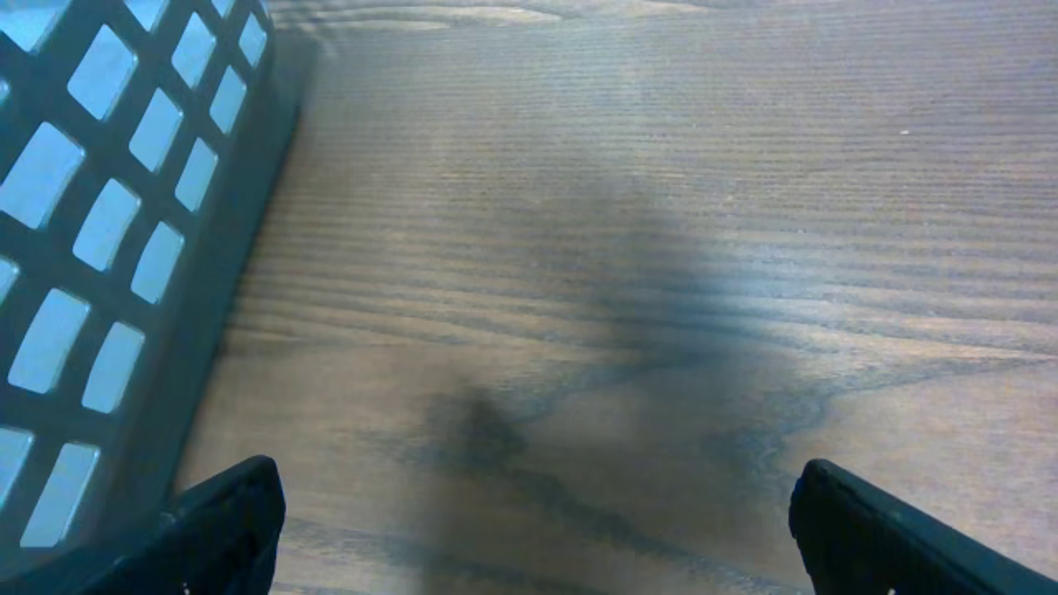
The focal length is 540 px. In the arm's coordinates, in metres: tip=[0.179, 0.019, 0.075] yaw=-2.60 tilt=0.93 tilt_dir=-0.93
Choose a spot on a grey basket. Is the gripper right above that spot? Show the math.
Grey basket: at (149, 109)
Where the gripper would land: (563, 523)
Error right in the picture ≈ -0.119 m
Error up in the picture ≈ 0.110 m
Picture right, in the arm's axes = (cos(yaw), sin(yaw)) = (cos(-2.60), sin(-2.60)) = (-0.857, -0.516)
Picture up, in the arm's axes = (-sin(yaw), cos(yaw)) = (0.516, -0.857)
Move = error right · picture right + error up · picture up = -0.119 · (-0.857, -0.516) + 0.110 · (0.516, -0.857) = (0.159, -0.033) m
Target = tip + move = (0.179, 0.019) + (0.159, -0.033) = (0.338, -0.014) m
Distance to move = √(0.159² + (-0.033)²) = 0.162 m
Lined up (within 0.02 m)? 0.162 ≥ 0.02, so no
